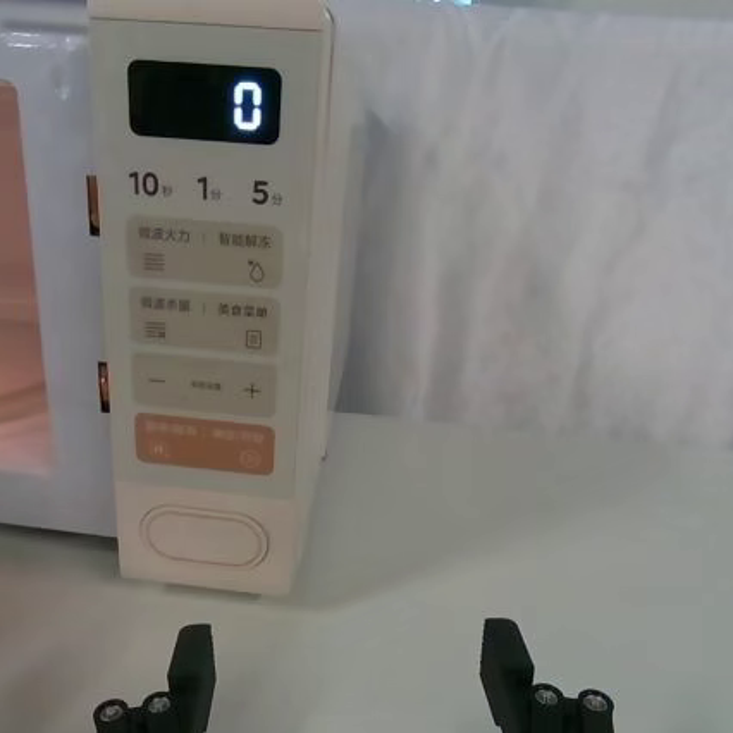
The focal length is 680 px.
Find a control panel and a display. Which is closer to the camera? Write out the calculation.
Control panel: at (207, 534), depth ≈ 29.8 cm
Display: at (252, 105), depth ≈ 22.7 cm
Comparison: 22.7 < 29.8
Closer to the camera: display
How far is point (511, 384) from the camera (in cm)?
60.6
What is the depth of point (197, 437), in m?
0.279
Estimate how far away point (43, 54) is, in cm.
22.7
